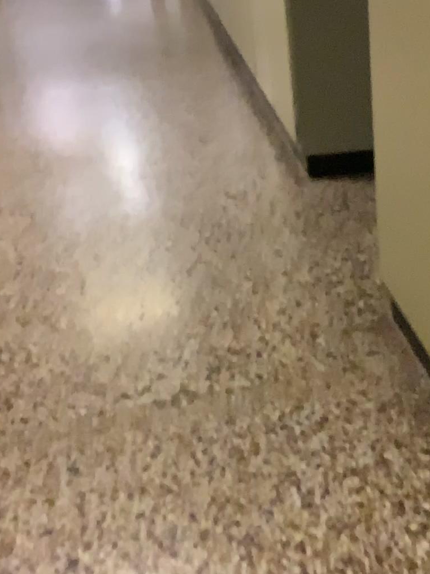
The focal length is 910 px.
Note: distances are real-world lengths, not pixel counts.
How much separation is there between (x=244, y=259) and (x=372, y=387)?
0.96 metres

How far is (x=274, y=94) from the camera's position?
4150 millimetres

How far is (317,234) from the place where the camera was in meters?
3.40

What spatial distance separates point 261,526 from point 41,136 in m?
3.41

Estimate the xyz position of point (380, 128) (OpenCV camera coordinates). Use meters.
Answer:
(0.40, -0.38, 2.17)

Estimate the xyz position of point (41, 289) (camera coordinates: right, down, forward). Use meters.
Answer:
(-0.61, 0.01, 3.27)

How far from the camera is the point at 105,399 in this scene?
101 inches

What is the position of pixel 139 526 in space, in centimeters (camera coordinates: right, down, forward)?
(-17, 54, 207)

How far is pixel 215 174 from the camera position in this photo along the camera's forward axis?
162 inches

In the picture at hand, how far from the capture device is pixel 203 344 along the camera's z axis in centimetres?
277

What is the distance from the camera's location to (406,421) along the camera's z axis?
229 cm

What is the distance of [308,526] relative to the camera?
199 cm

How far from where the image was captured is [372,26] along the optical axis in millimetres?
2074

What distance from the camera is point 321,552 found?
6.28 feet
